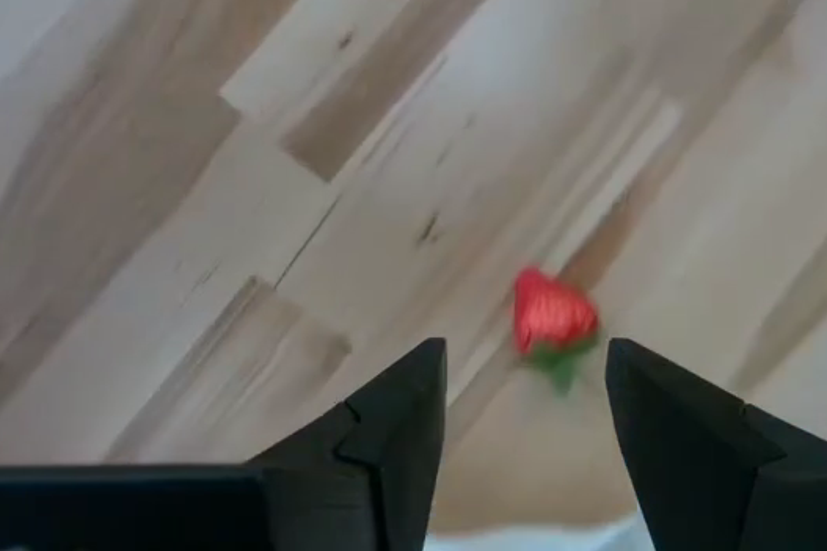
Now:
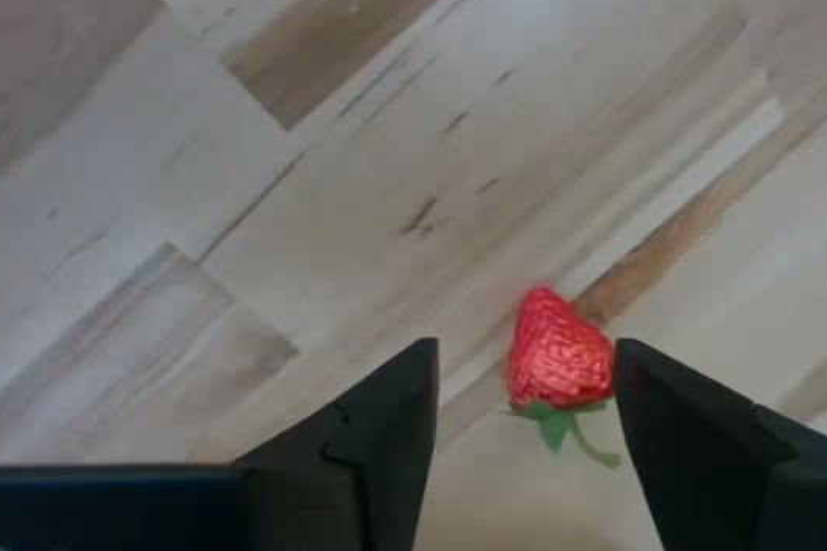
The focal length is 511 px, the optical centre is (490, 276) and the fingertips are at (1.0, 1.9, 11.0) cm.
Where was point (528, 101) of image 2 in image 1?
[492, 132]
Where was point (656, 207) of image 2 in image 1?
[603, 196]
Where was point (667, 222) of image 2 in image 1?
[614, 205]
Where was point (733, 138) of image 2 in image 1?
[647, 137]
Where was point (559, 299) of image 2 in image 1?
[546, 275]
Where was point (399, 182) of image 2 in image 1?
[410, 205]
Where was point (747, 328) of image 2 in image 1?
[703, 281]
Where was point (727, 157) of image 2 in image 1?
[646, 151]
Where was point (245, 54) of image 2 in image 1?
[294, 138]
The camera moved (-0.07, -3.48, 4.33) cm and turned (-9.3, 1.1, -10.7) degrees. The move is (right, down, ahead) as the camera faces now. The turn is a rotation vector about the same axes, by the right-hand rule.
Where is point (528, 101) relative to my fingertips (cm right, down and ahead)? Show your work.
Match in image 1: (492, 132)
Lens distortion: small
Without the rotation = (492, 132) rotated by (9.3, -1.1, 10.7) degrees = (518, 40)
Parallax in y = 40 - 101 = -61 px
Pixels from centre = 40 - 276 = -236 px
Depth = (focal length × move down - pixels from centre × move ahead) / parallax = (511 × (-3.48) - (-236) × 4.33) / (-61) = (-1778.28 - (-1021.88)) / (-61) = -756.4 / (-61) = 12.4 cm
Right of the camera = (x - centre x) × depth / focal length = (528 - 490) × 12.4 / 511 = 0.9 cm
Down from the camera = (y - centre y) × depth / focal length = (101 - 276) × 12.4 / 511 = -4.2 cm
From the fingertips = (right, down, depth) - fingertips = (0.9, -4.2, 12.4) - (1.0, 1.9, 11.0) = (-0.1, -6.1, 1.4) cm
Between the fingers? no
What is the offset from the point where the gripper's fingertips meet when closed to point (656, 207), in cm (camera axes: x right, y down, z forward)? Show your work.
Match in image 1: (603, 196)
Lens distortion: small
Without the rotation = (603, 196) rotated by (9.3, -1.1, 10.7) degrees = (618, 132)
Parallax in y = 132 - 207 = -75 px
Pixels from centre = 132 - 276 = -144 px
Depth = (focal length × move down - pixels from centre × move ahead) / parallax = (511 × (-3.48) - (-144) × 4.33) / (-75) = (-1778.28 - (-623.52)) / (-75) = -1154.76 / (-75) = 15.4 cm
Right of the camera = (x - centre x) × depth / focal length = (656 - 490) × 15.4 / 511 = 5.0 cm
Down from the camera = (y - centre y) × depth / focal length = (207 - 276) × 15.4 / 511 = -2.1 cm
From the fingertips = (right, down, depth) - fingertips = (5.0, -2.1, 15.4) - (1.0, 1.9, 11.0) = (4.0, -4.0, 4.4) cm
Between the fingers? no
